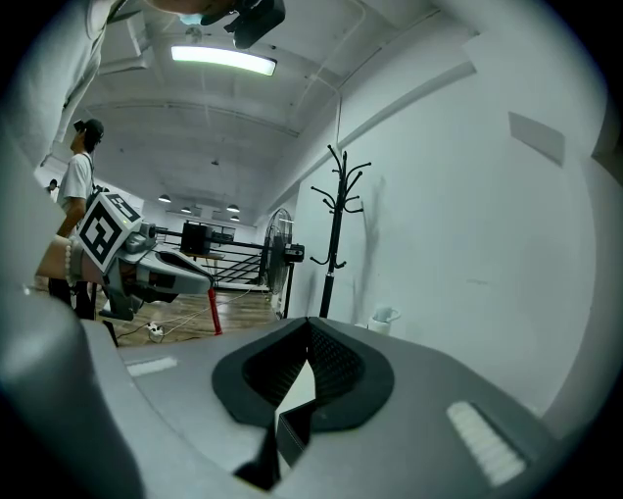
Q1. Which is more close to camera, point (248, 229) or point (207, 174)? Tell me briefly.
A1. The closer one is point (207, 174).

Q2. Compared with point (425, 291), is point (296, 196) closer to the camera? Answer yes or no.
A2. no

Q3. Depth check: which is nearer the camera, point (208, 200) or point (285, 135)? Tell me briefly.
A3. Point (285, 135) sits closer.

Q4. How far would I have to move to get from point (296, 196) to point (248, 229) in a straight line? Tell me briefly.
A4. It's about 3.33 metres.

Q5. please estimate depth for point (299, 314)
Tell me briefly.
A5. That's 1.55 metres.

